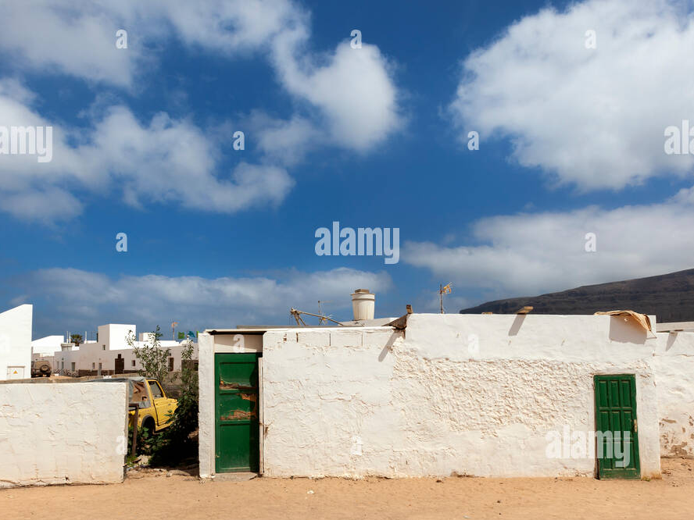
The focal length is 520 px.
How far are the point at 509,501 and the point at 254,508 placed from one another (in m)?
3.83

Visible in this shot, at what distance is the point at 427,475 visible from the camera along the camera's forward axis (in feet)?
29.2

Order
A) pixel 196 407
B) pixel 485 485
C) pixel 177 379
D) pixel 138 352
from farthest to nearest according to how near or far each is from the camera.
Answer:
pixel 177 379, pixel 138 352, pixel 196 407, pixel 485 485

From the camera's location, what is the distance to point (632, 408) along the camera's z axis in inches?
359

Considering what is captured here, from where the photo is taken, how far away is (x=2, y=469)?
874 cm

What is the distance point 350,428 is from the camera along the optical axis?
9.01 meters

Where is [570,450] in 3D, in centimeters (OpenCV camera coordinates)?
(395, 338, 901)

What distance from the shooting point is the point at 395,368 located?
9126mm

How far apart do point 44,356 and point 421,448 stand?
4895 cm

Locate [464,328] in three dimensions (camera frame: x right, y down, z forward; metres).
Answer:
(2.11, 1.24, 9.25)

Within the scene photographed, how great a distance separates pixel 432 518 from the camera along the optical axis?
696 cm

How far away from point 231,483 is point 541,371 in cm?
573

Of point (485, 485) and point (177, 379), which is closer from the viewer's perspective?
point (485, 485)

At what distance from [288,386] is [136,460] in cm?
366

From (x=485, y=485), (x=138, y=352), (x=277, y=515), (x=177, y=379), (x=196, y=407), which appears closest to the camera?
(x=277, y=515)

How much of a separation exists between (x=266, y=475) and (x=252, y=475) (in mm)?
277

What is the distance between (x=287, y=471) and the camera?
8929 millimetres

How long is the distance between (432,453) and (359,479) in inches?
52.7

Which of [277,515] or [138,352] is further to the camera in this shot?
[138,352]

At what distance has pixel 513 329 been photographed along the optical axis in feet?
30.5

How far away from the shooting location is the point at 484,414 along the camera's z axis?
355 inches

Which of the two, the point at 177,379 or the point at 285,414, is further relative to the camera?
the point at 177,379

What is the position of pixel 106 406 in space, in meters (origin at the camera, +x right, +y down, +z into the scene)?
(-4.11, 2.53, 8.93)
